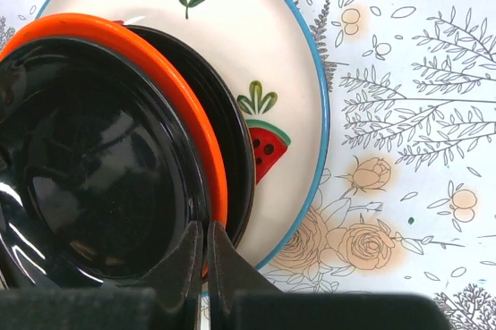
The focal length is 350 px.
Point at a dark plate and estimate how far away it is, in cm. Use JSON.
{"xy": [100, 190], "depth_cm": 17.5}
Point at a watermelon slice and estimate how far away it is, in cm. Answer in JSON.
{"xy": [272, 142], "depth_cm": 18.7}
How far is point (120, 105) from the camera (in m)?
0.152
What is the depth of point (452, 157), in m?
0.172
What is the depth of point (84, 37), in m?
0.144
